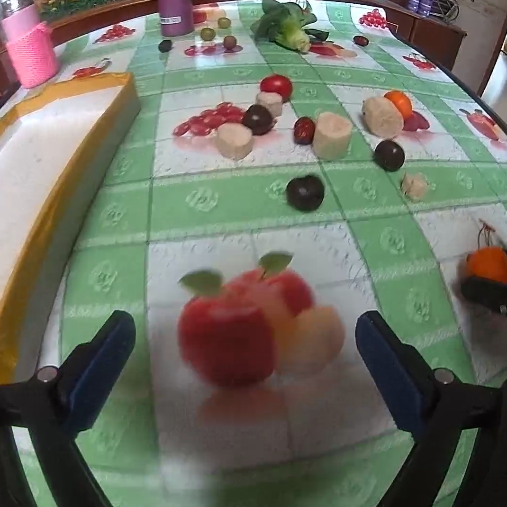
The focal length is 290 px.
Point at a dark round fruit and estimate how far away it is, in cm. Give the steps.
Position in the image: (305, 193)
Endpoints: (286, 197), (324, 190)
Span in the image = sqrt((324 - 286)**2 + (197 - 190)**2) = 39 px
Real span ~ 2.7 cm
Distance = focal length * real span / span in the image = 290 * 2.7 / 39 = 20.1 cm
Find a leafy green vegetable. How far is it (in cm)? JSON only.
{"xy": [281, 23], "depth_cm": 36.0}
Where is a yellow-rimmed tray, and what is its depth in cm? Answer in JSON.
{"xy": [0, 265], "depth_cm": 16.8}
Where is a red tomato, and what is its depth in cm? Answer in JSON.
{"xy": [276, 83], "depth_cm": 26.0}
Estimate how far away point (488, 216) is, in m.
0.20
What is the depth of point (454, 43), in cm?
102.5
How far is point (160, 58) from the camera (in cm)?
36.4
